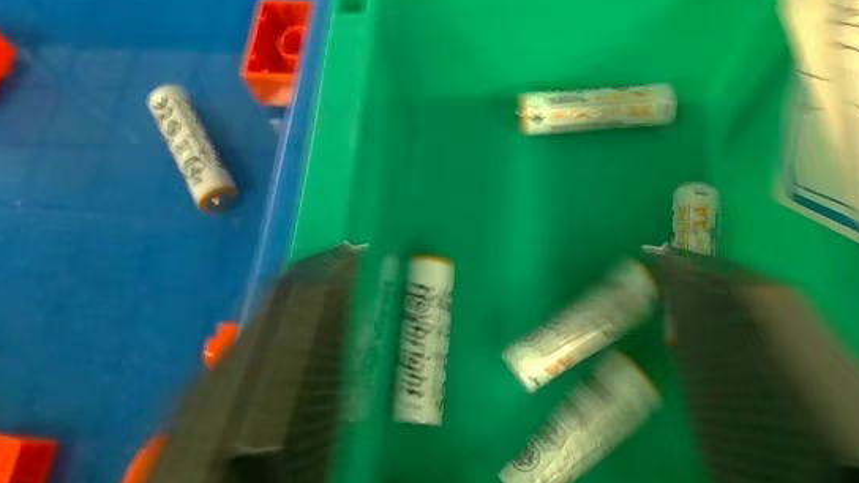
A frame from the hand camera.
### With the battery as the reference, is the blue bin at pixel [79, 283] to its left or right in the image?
Left

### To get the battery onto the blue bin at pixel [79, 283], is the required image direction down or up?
Down

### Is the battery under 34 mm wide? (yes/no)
Yes

